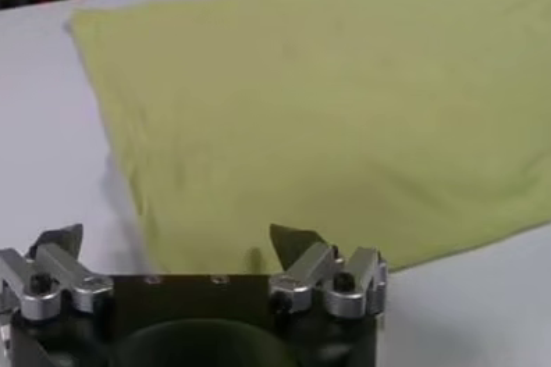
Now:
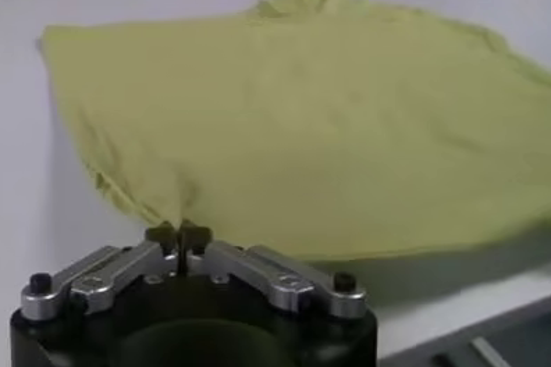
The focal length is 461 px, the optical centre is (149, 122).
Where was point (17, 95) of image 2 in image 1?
[18, 118]
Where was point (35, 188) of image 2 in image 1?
[24, 236]
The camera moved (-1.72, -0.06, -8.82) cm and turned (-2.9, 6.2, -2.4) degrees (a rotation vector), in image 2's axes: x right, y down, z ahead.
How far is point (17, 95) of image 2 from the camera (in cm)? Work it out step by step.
In image 1: (18, 118)
Lens distortion: small
With the camera's turn undone = (18, 118) rotated by (2.9, -6.2, 2.4) degrees = (-37, 87)
Shift in x = -37 - 17 = -54 px
Pixels from centre = -37 - 149 = -186 px
Depth = (focal length · move right - pixels from centre · move ahead) / shift = (461 · (-1.72) - (-186) · (-8.82)) / (-54) = (-792.92 - 1640.52) / (-54) = -2433.44 / (-54) = 45.1 cm
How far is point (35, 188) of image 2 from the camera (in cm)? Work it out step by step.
In image 1: (24, 236)
Lens distortion: small
With the camera's turn undone = (24, 236) rotated by (2.9, -6.2, 2.4) degrees = (-34, 209)
Shift in x = -34 - 35 = -69 px
Pixels from centre = -34 - 149 = -183 px
Depth = (focal length · move right - pixels from centre · move ahead) / shift = (461 · (-1.72) - (-183) · (-8.82)) / (-69) = (-792.92 - 1614.06) / (-69) = -2406.98 / (-69) = 34.9 cm
